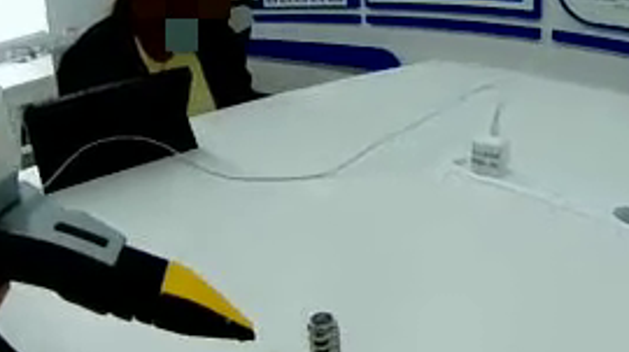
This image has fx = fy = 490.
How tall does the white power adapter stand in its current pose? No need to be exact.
About 4cm
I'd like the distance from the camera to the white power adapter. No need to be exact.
About 51cm
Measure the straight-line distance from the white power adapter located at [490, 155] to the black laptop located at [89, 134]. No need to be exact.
About 49cm
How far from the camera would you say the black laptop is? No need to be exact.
About 57cm
